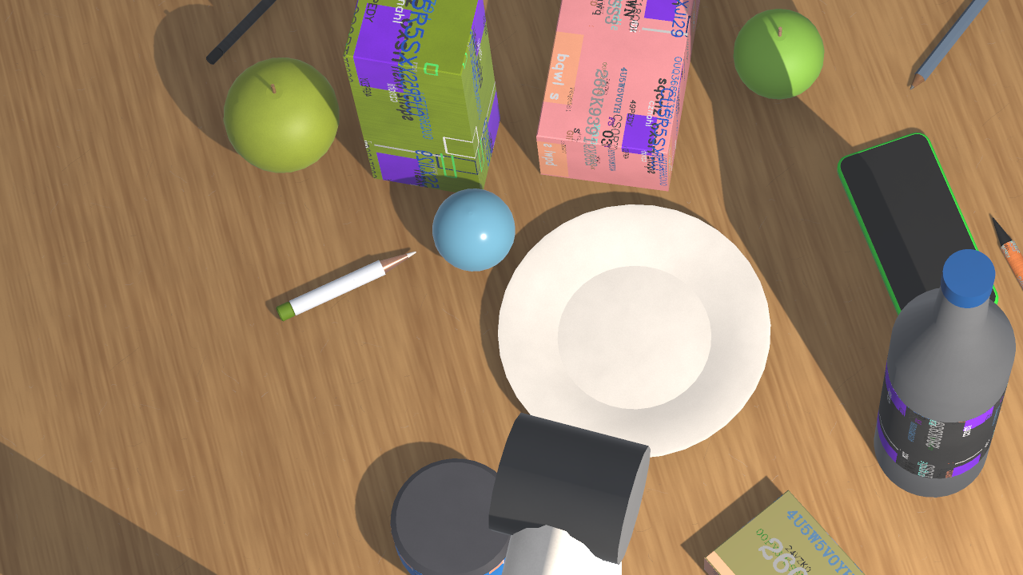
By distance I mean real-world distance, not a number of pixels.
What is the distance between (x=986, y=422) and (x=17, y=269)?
685 mm

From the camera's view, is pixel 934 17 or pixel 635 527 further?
pixel 934 17

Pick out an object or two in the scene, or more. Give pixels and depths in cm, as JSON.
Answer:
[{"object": "bottle", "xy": [945, 381], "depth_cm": 177.4}, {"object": "ball", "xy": [473, 229], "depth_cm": 199.1}]

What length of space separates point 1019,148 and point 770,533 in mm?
340

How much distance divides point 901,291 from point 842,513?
16.1 centimetres

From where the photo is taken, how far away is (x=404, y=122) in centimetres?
196.8

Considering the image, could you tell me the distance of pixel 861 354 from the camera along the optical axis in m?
2.00

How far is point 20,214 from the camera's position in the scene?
207.5cm

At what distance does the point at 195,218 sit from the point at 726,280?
0.38 meters

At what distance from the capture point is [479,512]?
1936mm

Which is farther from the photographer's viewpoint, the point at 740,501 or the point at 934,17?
the point at 934,17

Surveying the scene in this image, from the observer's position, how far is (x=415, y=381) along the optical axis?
201.1 centimetres

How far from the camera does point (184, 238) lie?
2.06 metres

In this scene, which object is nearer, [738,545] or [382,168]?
[738,545]

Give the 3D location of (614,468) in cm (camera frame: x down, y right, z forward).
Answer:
(7.6, 4.3, 123.8)

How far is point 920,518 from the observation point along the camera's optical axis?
1953 mm

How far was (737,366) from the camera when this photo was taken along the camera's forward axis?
1987mm

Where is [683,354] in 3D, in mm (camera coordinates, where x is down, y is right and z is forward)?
(46, 117, 2002)
